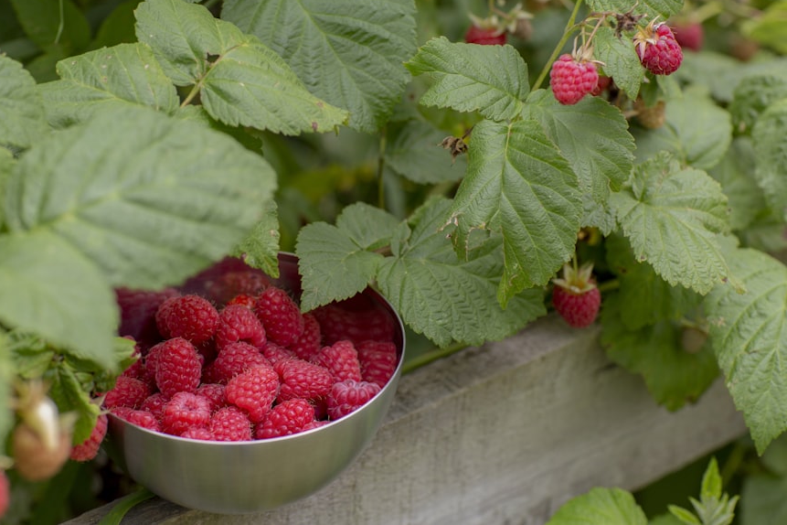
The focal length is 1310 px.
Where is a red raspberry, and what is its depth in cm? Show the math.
Pixel: (577, 296)
Opposite edges: (570, 265), (579, 327)
Size in the image = sqrt((579 - 570)**2 + (327 - 265)**2) = 63 px
Physical size ~ 3.1 cm
Distance = focal length * physical size / size in the image = 1310 * 3.1 / 63 = 64.5 cm
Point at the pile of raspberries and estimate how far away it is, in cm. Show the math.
Pixel: (247, 360)
Opposite edges: (118, 380), (398, 355)
Size in the image = sqrt((398 - 118)**2 + (380 - 355)**2) = 281 px
Physical size ~ 12.0 cm
Distance = focal length * physical size / size in the image = 1310 * 12.0 / 281 = 55.9 cm
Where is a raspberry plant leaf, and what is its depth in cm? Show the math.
Pixel: (141, 196)
Opposite edges: (7, 190), (267, 199)
Size in the image = sqrt((267 - 7)**2 + (199 - 190)**2) = 260 px
Physical size ~ 8.6 cm
Distance = focal length * physical size / size in the image = 1310 * 8.6 / 260 = 43.3 cm
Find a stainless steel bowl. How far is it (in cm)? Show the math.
Pixel: (252, 459)
Opposite edges: (145, 487), (395, 391)
Size in the image = sqrt((395 - 145)**2 + (487 - 391)**2) = 268 px
Physical size ~ 10.8 cm
Distance = focal length * physical size / size in the image = 1310 * 10.8 / 268 = 52.8 cm
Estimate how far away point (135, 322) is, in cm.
58.8
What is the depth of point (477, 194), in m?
0.55
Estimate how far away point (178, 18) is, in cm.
55.9
